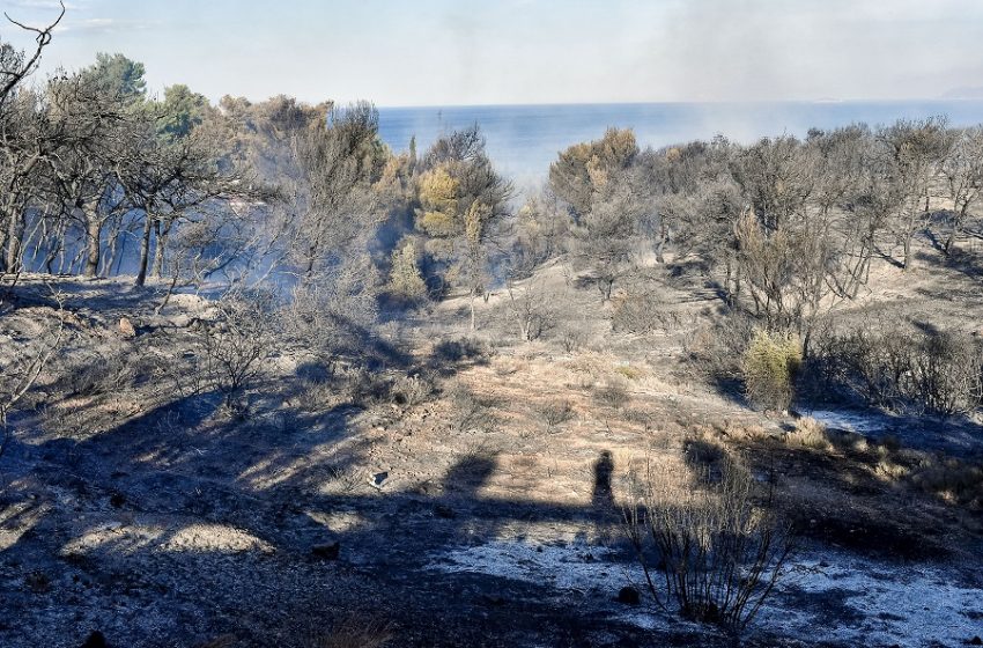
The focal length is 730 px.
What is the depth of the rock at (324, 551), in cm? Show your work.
Endpoints: (311, 552), (340, 548)
Real span ≈ 29.5 cm
Span in the image = √((340 - 311)² + (552 - 548)²) = 29 px
Distance from the camera = focal length · real span / span in the image = 730 · 29.5 / 29 = 742.6 cm
